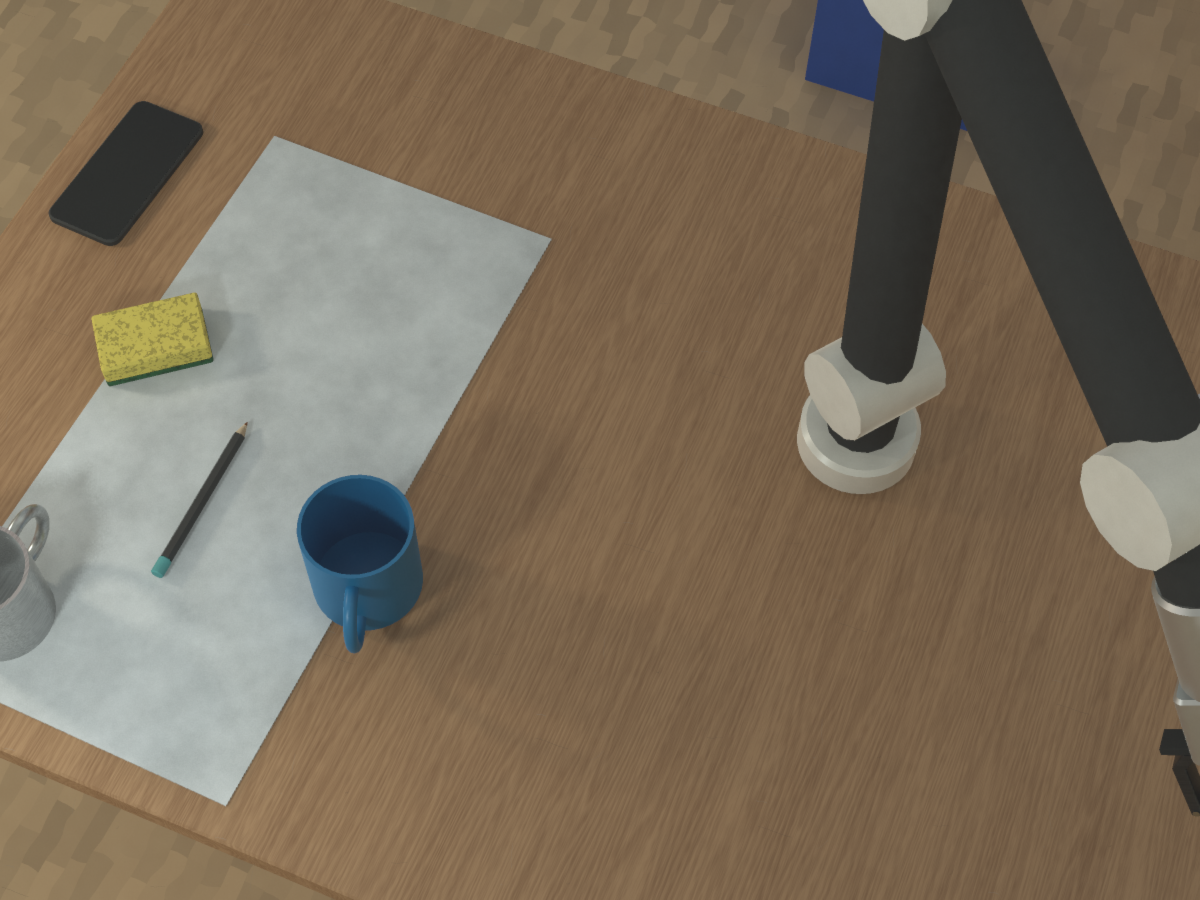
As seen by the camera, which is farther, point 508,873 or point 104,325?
point 104,325

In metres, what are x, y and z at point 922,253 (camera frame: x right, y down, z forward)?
(0.216, -0.132, 1.199)

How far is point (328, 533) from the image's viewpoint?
1.367 m

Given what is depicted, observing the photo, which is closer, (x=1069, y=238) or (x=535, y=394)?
(x=1069, y=238)

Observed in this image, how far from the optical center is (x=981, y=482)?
1.429 metres

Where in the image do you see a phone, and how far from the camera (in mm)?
(126, 173), 1563 mm

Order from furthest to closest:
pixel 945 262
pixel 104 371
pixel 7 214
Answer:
1. pixel 7 214
2. pixel 945 262
3. pixel 104 371

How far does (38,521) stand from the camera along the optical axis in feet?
4.439

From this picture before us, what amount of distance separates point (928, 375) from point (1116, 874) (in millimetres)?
383

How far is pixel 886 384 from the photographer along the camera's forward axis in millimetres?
1317

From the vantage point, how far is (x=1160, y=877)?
1.270m

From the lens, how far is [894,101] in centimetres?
108.7

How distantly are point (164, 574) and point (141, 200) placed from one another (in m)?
0.364

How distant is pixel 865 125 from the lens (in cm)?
270.0

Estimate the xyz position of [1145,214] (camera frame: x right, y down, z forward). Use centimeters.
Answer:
(80.1, -34.6, 262.2)

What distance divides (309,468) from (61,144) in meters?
1.441

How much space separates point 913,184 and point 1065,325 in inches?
7.20

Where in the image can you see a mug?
(34,591)

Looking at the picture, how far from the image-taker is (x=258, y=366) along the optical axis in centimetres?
147.3
